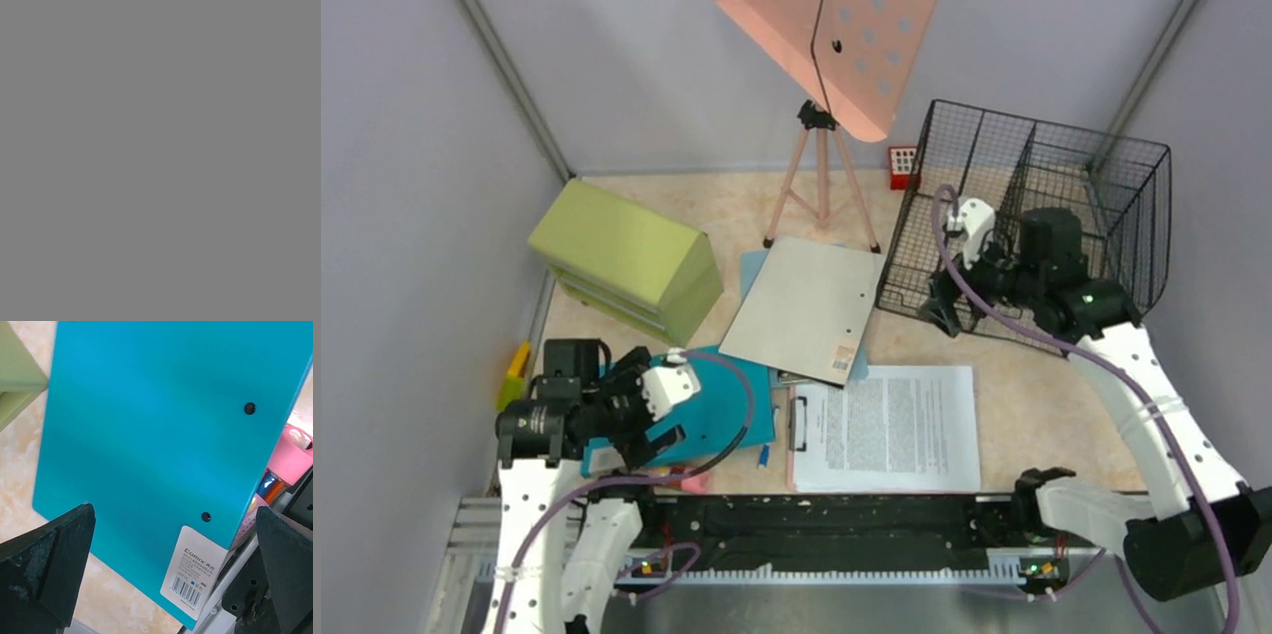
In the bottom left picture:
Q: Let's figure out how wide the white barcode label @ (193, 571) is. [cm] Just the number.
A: 4.2
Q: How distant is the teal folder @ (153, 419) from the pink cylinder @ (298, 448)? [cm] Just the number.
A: 12.0
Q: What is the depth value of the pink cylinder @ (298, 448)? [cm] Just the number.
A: 22.5
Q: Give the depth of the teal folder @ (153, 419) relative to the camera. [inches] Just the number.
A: 9.0
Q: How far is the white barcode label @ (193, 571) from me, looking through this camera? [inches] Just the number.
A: 9.2
